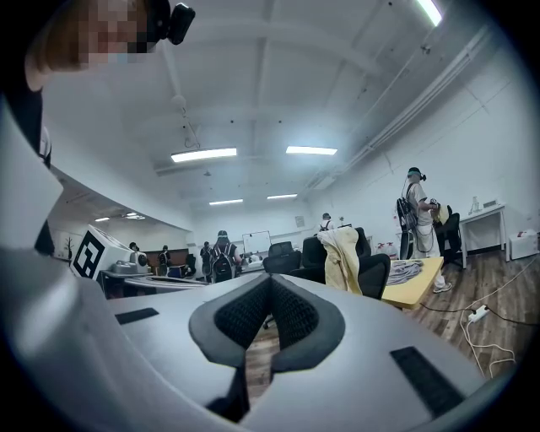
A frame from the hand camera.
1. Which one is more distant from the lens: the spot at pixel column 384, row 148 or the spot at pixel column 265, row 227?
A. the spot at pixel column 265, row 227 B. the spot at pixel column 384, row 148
A
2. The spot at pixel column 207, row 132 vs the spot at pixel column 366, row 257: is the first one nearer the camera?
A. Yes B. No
B
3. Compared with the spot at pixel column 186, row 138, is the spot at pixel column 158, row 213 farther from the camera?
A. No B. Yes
B
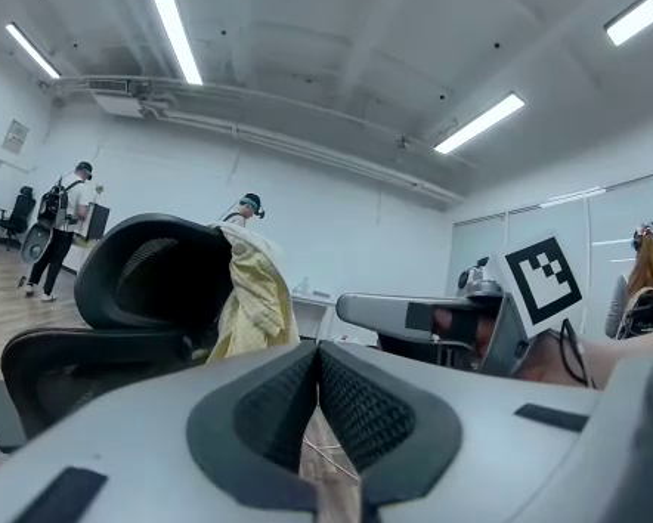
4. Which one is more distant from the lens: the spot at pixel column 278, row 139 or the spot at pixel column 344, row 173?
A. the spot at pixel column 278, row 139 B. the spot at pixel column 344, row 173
B
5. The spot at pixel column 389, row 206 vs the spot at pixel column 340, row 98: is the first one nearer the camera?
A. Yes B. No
B
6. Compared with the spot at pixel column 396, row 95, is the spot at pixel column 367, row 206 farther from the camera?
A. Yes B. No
A
